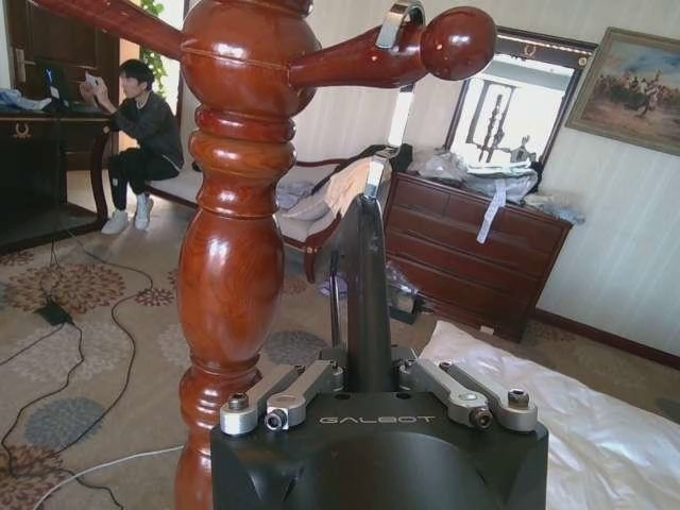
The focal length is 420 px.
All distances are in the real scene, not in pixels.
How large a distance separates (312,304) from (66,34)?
319.8 centimetres

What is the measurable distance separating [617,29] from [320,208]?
7.160 ft

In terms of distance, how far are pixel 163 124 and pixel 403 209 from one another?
6.113 feet

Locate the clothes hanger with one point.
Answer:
(400, 117)

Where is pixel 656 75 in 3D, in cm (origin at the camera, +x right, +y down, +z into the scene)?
(195.8, -114.9, 259.3)

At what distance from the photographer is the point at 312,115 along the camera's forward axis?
3437 mm

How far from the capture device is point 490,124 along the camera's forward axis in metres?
2.960

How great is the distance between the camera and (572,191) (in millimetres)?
2958

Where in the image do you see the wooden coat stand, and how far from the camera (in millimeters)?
[228,266], 297 millimeters

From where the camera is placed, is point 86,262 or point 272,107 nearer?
point 272,107

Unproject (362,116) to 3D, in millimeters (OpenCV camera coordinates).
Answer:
(163, -1136, 3306)

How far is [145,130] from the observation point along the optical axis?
2982 mm

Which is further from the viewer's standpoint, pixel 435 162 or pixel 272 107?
pixel 435 162

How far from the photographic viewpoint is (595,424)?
1.210m

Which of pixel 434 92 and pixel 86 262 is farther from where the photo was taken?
pixel 434 92

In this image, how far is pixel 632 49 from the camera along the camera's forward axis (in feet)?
8.506

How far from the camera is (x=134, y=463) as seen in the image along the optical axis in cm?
145.6

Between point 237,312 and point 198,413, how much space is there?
10.7cm

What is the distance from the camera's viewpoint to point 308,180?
344.7 cm
